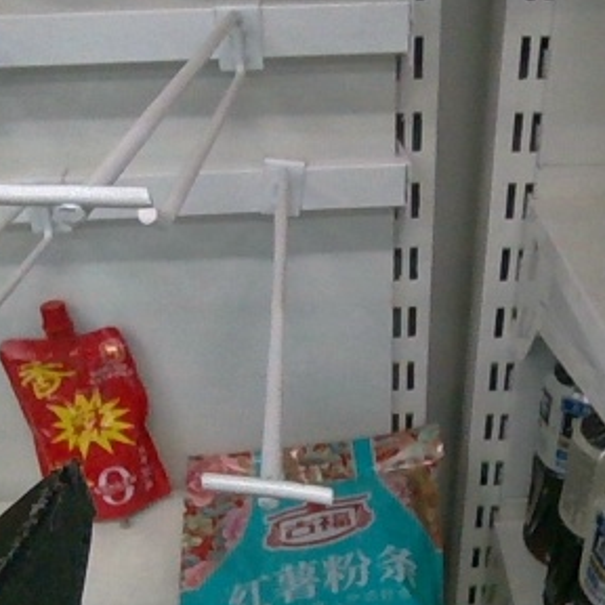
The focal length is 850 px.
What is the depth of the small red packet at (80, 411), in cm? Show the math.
Actual span ≈ 8.6 cm
Endpoints: (32, 429), (143, 388)
Span in pixels = √((143 − 32)² + (429 − 388)²) = 118 px
Depth = focal length × actual span ÷ span in pixels = 850 × 8.6 ÷ 118 = 61.9 cm
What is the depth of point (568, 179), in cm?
57.6
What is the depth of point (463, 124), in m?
0.579
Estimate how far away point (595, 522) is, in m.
0.513
